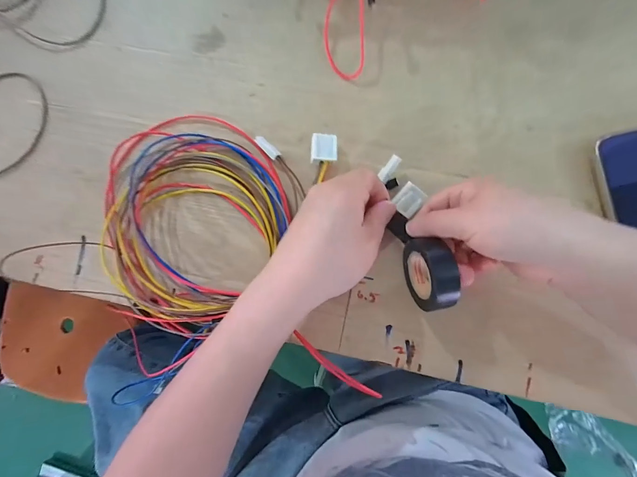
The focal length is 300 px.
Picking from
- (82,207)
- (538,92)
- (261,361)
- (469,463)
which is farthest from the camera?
(82,207)

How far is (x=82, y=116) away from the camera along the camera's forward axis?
30.1 cm

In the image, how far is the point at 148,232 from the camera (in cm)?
28.8

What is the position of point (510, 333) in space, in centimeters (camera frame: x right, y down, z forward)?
(16.1, 8.0, 25.5)

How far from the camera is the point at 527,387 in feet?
0.832

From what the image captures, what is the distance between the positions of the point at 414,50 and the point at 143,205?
28.7cm

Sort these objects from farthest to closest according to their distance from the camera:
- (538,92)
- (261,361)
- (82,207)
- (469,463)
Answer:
(82,207) → (538,92) → (469,463) → (261,361)

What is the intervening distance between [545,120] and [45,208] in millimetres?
464

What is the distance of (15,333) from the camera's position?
57.1 cm

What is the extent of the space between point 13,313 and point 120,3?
58.9 centimetres

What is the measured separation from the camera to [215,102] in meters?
0.292

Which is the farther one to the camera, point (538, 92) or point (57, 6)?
point (57, 6)

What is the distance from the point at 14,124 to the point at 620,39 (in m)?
0.566

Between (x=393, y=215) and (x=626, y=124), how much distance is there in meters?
0.202

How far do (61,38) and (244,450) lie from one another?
49.2 centimetres

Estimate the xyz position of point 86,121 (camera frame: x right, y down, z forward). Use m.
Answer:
(-0.228, -0.116, 0.299)

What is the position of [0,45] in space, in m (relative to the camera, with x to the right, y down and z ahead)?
(-0.334, -0.202, 0.319)

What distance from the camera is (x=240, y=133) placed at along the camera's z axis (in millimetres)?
287

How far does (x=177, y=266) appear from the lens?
288 millimetres

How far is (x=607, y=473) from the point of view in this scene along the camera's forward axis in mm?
868

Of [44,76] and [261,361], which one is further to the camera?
[44,76]

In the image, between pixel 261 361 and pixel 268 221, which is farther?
pixel 268 221

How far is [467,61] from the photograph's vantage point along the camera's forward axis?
0.272 metres
